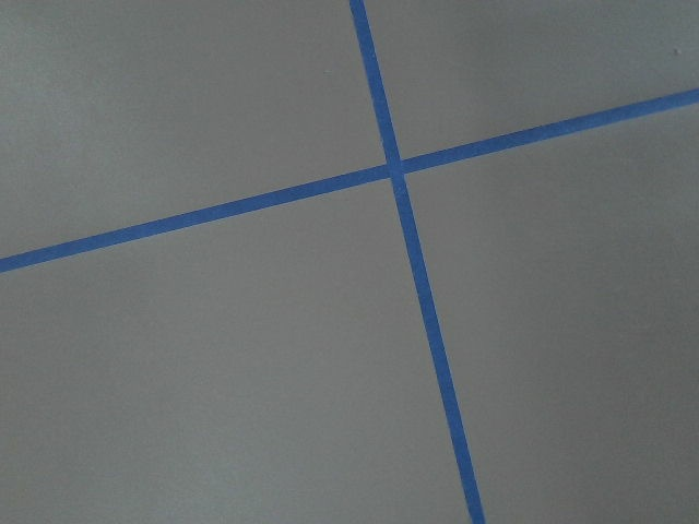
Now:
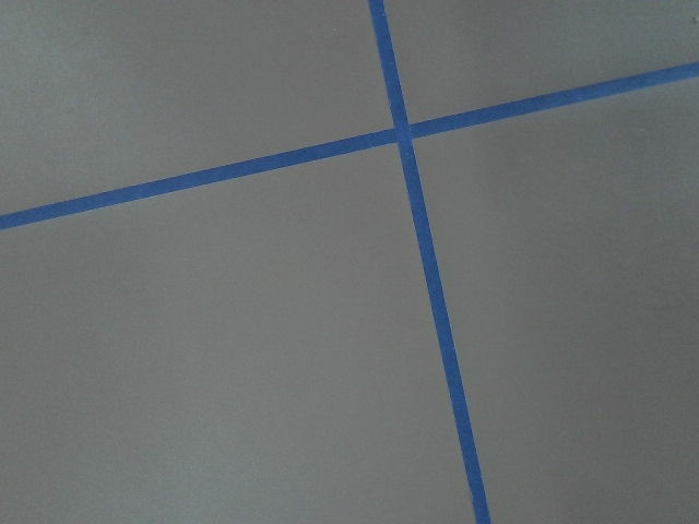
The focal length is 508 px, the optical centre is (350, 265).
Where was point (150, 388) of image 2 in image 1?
[156, 420]
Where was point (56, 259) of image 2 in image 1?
[64, 297]
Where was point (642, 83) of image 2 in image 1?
[627, 114]
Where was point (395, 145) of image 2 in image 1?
[389, 180]
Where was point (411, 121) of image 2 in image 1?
[402, 157]
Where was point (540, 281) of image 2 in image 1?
[532, 308]
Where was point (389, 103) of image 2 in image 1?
[381, 140]
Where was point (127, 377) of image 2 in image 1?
[134, 410]
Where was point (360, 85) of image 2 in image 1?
[354, 123]
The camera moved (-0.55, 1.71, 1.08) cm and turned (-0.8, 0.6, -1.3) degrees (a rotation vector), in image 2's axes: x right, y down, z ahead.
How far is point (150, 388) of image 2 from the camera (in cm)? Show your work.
Match in image 1: (156, 420)
Lens distortion: small
Without the rotation = (156, 420) rotated by (0.8, -0.6, 1.3) degrees = (147, 408)
Shift in y = 408 - 388 = 20 px
Pixels from centre = 408 - 265 = 143 px
Depth = (focal length * move down - pixels from centre * move ahead) / shift = (508 * 1.71 - 143 * 1.08) / 20 = (868.68 - 154.44) / 20 = 714.24 / 20 = 35.7 cm
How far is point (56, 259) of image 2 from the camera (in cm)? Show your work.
Match in image 1: (64, 297)
Lens distortion: small
Without the rotation = (64, 297) rotated by (0.8, -0.6, 1.3) degrees = (57, 283)
Shift in y = 283 - 259 = 24 px
Pixels from centre = 283 - 265 = 18 px
Depth = (focal length * move down - pixels from centre * move ahead) / shift = (508 * 1.71 - 18 * 1.08) / 24 = (868.68 - 19.44) / 24 = 849.24 / 24 = 35.4 cm
